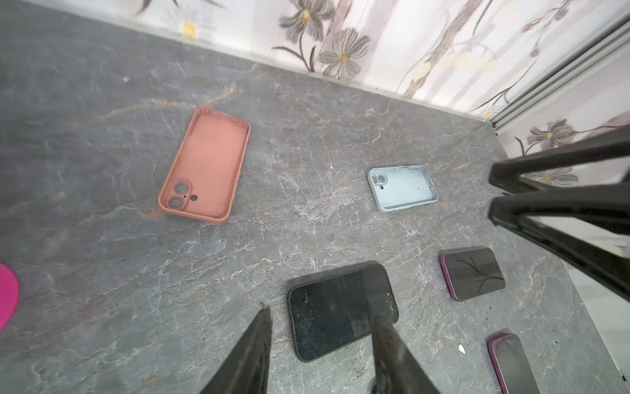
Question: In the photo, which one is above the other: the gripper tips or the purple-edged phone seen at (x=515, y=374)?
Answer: the gripper tips

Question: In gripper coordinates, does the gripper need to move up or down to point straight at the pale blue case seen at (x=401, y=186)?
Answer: down

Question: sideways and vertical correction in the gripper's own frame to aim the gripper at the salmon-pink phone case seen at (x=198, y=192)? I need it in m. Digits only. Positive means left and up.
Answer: [0.149, -0.030]

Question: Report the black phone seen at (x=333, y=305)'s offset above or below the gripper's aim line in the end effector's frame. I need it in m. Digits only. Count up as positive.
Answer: -0.149

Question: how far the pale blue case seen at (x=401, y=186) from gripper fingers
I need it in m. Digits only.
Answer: 0.355

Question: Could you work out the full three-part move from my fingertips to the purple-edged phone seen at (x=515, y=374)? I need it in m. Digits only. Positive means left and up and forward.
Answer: [-0.299, -0.295, 0.121]

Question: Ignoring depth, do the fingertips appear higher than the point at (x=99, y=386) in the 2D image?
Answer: yes

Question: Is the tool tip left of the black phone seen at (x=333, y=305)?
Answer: yes

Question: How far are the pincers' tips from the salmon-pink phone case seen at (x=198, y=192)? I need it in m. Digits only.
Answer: 0.237

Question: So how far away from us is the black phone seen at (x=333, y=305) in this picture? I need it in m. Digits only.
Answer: 0.272

